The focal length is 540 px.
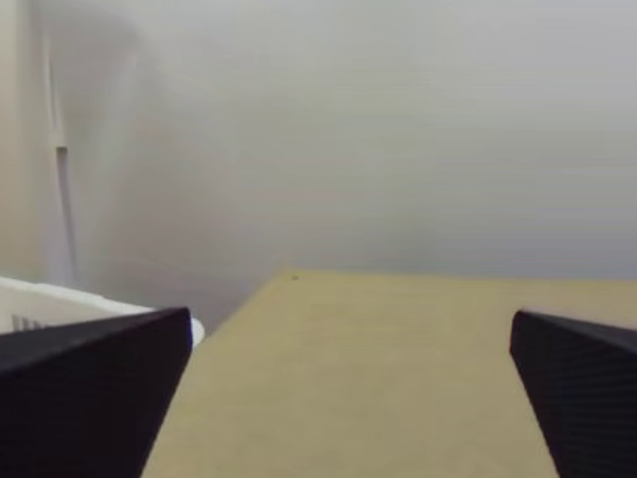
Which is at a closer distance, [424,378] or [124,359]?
[124,359]

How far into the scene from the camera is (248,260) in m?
0.71

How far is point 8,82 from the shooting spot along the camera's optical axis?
721mm

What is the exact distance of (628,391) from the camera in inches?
2.63

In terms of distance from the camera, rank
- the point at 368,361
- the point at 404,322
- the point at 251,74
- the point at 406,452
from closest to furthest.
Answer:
the point at 406,452, the point at 368,361, the point at 404,322, the point at 251,74

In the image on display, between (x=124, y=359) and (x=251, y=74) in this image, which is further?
(x=251, y=74)

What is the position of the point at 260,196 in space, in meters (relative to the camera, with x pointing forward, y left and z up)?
(0.680, 0.073, 0.053)

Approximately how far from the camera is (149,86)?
67.4 cm

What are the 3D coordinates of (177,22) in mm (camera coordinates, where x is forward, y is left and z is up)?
(634, 183, 272)

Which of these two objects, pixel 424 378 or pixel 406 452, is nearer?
pixel 406 452

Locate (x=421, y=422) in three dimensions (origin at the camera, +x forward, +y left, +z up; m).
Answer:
(0.329, -0.065, -0.118)

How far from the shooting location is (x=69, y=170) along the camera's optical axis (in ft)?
2.48

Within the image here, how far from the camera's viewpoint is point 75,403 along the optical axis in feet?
0.23

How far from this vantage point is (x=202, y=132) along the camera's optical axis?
26.52 inches

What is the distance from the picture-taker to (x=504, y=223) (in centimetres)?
60.5

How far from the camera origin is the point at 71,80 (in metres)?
0.71

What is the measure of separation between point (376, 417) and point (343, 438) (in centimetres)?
3.0

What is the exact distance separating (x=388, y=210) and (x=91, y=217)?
0.45 m

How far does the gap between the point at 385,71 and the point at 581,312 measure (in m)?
0.34

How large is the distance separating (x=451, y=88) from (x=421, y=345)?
30.1cm

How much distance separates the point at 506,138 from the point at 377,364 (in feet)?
1.03

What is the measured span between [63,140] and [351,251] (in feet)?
1.51

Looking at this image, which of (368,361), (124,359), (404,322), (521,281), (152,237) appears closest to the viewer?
(124,359)
